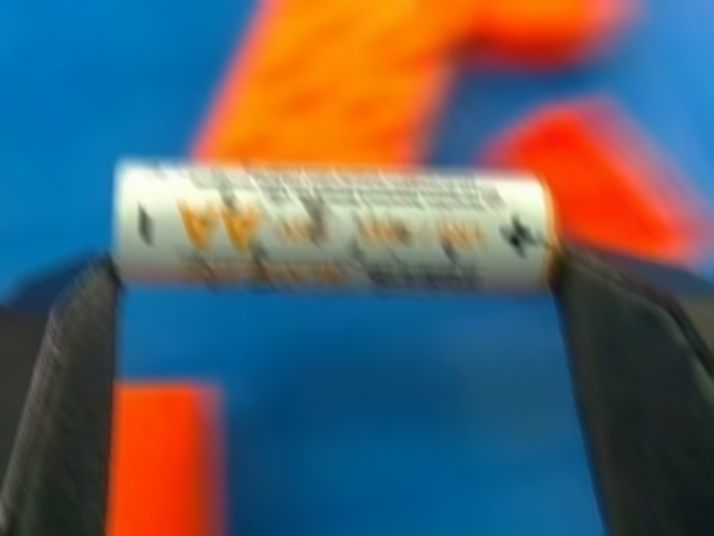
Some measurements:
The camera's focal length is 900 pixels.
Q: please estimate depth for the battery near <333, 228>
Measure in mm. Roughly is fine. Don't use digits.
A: Ninety-eight millimetres
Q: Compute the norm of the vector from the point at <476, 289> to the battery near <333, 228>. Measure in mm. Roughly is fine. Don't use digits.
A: Eighteen millimetres
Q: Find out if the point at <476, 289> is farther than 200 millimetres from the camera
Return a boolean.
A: False
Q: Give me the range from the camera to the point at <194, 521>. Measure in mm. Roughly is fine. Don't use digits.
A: One hundred seven millimetres
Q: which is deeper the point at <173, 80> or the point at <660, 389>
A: The point at <173, 80>
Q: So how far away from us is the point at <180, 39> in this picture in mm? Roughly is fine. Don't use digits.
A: One hundred forty millimetres
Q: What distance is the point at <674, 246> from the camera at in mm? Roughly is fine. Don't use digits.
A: One hundred thirty-five millimetres
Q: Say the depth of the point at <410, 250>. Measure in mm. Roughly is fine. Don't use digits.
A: One hundred one millimetres
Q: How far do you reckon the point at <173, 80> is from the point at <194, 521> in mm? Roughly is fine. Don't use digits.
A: Sixty-seven millimetres
